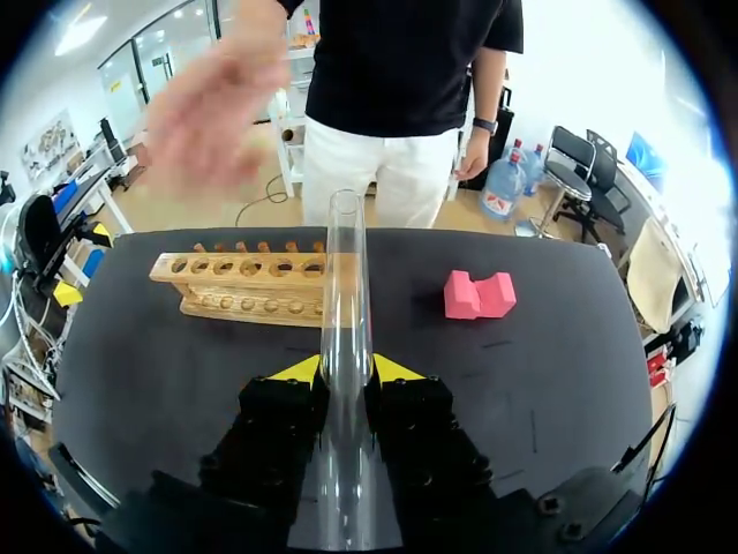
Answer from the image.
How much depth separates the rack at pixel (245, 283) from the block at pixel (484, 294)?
around 0.062 m
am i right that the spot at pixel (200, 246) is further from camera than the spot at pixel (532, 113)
no
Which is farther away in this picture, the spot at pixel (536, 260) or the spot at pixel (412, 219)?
the spot at pixel (412, 219)
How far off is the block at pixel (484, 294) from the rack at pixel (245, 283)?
around 0.258 m
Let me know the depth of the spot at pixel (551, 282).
around 0.291 m
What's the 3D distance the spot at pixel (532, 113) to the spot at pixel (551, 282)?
around 1.893 m
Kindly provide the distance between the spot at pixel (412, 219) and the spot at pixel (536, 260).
around 0.331 m
